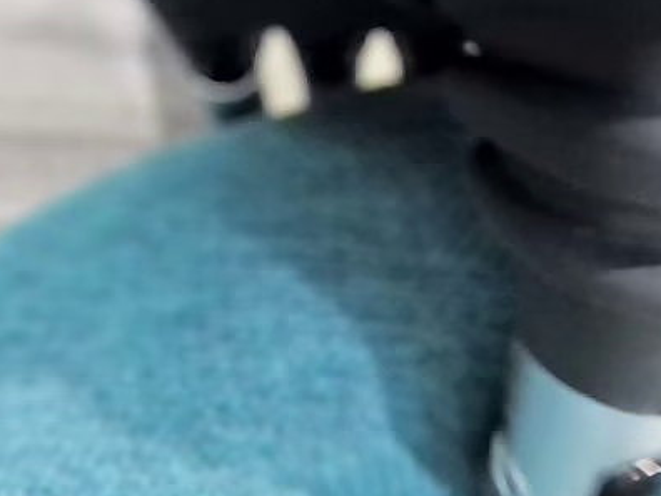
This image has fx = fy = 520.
Question: How much distance separates the camera from the point at [601, 283]? Report lengths in m. Format: JSON
Answer: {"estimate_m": 0.06}

Question: How far does the camera sit from the point at [484, 114]? Report lengths in m. Format: JSON
Answer: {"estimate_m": 0.06}

Question: what is distance of the point at [641, 187] to the camera
Report lengths in m. Format: JSON
Answer: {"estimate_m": 0.05}

Question: How far away from the viewer does the point at [630, 363] sit? Report lengths in m. Format: JSON
Answer: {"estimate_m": 0.06}

Question: What's the range from the camera to the point at [626, 291]? Report lengths in m. Format: JSON
Answer: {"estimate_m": 0.06}

Question: distance from camera to the point at [486, 106]? Report lengths in m. Format: JSON
Answer: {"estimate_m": 0.06}

Question: How far does the camera sit from the point at [635, 266]? Report lengths in m. Format: JSON
Answer: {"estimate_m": 0.06}

Question: I need the actual distance from the point at [486, 106] to the point at [635, 266], not the on-screen one. Report lengths in m. Format: JSON
Answer: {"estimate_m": 0.03}

